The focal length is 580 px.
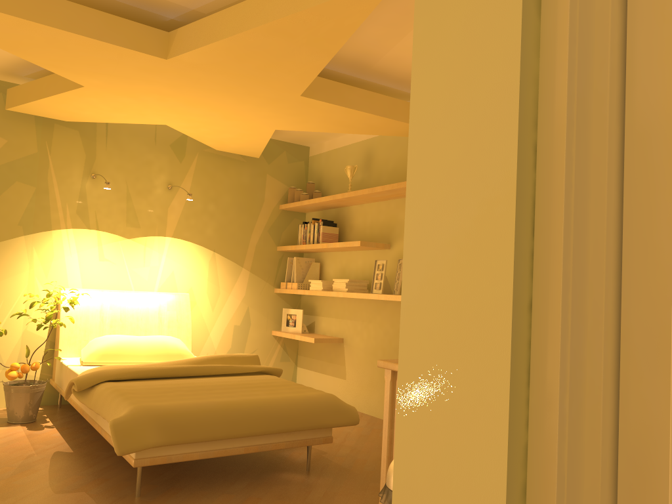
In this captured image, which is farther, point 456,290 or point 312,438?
point 312,438

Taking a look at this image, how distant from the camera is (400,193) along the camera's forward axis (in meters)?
4.35

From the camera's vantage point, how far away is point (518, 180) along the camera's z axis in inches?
46.9

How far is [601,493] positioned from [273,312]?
14.9ft

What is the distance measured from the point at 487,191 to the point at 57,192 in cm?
410

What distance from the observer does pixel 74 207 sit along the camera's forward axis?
456cm

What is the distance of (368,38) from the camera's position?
3260 millimetres

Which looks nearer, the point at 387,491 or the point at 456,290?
the point at 456,290

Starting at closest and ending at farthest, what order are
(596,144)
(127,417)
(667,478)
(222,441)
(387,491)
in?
(667,478), (596,144), (387,491), (127,417), (222,441)

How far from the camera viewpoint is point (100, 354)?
4.00 m

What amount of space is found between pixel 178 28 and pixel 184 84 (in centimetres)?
45

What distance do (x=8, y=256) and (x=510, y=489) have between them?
4.21 meters

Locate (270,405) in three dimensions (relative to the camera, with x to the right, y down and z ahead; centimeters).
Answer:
(-32, 76, 287)

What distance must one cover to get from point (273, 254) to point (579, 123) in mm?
4497

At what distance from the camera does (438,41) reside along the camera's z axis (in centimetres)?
142

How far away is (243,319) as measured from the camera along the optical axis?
5350 millimetres

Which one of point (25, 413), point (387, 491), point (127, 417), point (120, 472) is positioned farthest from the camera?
point (25, 413)

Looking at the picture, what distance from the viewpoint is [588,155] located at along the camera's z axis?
47.4 inches

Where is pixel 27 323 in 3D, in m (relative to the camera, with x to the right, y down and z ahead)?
(-2.31, 0.54, 4.36)

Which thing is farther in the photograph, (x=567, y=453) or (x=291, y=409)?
(x=291, y=409)

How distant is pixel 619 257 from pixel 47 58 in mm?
3092

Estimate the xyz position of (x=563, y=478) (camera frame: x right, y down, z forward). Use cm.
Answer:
(44, 44, 114)

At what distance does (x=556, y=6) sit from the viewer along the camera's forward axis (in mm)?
1214
